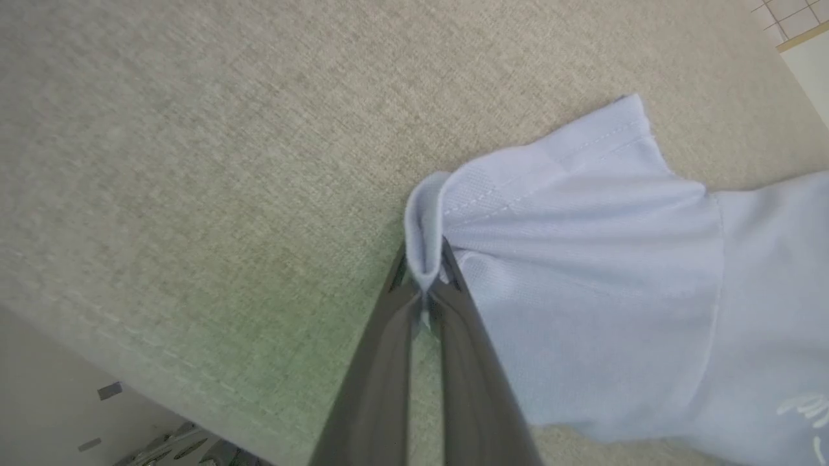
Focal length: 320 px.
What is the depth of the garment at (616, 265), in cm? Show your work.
Actual size ≈ 13.1 cm
Edge pixels: (616, 101), (616, 440)
Apparent size = 440 - 101 = 339 px
Distance from the camera = focal length · actual size / apparent size = 320 · 13.1 / 339 = 12.4 cm
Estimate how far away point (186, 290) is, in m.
0.091
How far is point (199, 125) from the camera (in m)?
0.091
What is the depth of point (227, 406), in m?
0.098
